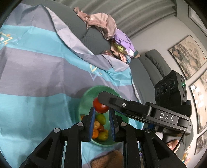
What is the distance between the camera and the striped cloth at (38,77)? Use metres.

0.199

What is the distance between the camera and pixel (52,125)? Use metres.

0.162

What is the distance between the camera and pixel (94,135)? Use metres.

0.219

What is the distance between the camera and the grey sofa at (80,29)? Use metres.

0.418

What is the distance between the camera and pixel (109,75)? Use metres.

0.656

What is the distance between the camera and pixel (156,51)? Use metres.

0.892

